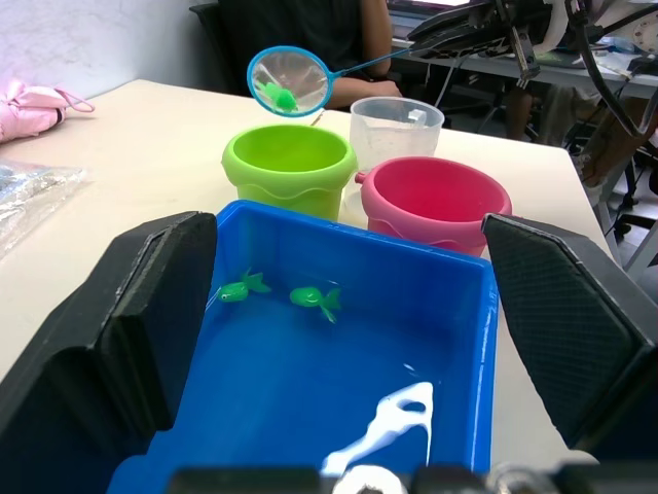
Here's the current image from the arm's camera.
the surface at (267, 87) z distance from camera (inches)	15.2
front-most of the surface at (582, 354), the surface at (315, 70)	surface at (582, 354)
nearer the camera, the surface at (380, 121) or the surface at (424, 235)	surface at (424, 235)
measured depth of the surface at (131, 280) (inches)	2.5
